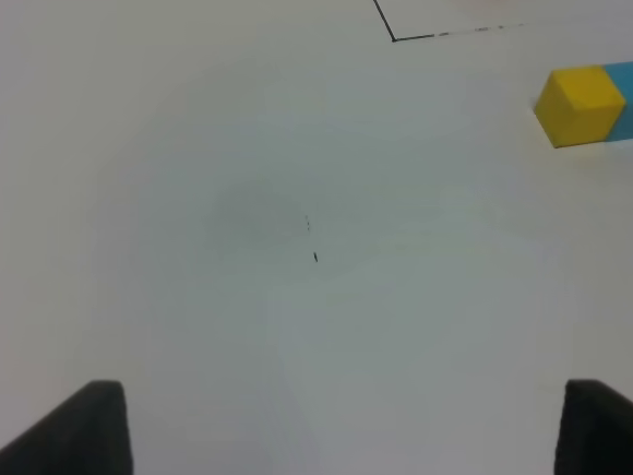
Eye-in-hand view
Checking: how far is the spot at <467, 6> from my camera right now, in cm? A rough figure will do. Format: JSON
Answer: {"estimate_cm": 56}
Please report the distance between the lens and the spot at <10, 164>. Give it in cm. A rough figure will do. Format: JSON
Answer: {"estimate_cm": 44}
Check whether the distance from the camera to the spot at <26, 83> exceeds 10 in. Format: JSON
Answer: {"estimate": true}
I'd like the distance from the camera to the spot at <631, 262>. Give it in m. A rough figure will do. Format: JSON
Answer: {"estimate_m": 0.42}
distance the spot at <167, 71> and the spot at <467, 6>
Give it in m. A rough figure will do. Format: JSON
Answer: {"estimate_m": 0.26}
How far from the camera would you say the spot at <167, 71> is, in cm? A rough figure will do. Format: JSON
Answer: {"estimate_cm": 50}
